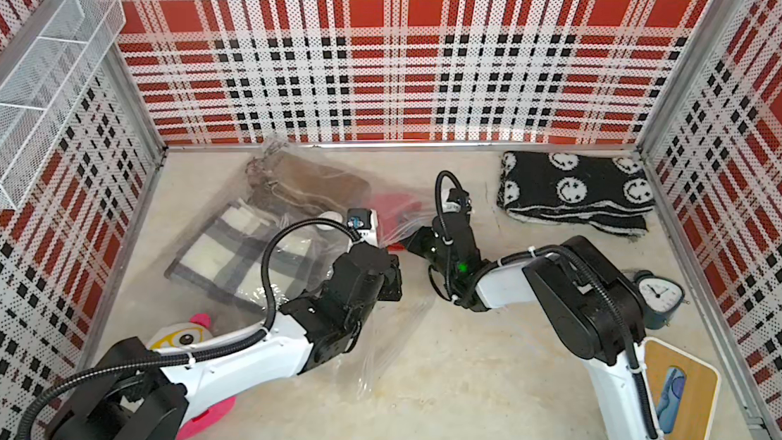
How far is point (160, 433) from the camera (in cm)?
42.5
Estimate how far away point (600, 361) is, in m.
0.589
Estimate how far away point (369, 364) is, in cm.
79.7
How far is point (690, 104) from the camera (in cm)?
111.6
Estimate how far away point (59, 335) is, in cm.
90.8
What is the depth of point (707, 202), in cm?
105.7
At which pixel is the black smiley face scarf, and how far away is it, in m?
(614, 192), 1.077 m
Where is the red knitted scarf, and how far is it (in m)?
(387, 209), 0.904 m
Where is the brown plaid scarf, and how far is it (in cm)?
(277, 177), 109.8 cm
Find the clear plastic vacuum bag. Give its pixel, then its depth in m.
(294, 214), 1.054 m
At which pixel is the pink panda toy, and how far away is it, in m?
(199, 327), 0.885 m
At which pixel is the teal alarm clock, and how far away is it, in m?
(660, 297), 0.930 m
